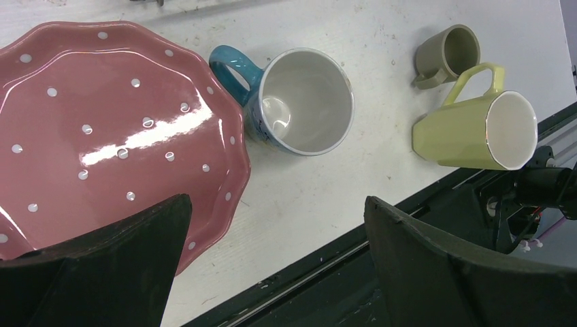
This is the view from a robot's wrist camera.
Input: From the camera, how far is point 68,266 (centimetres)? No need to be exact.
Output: 7 cm
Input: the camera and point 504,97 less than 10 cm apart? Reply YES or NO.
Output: NO
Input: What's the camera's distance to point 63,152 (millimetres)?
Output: 213 mm
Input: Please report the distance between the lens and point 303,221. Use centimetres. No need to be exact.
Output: 34 cm
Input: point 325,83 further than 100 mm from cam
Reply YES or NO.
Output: YES
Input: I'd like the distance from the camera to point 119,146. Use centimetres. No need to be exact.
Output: 23 cm
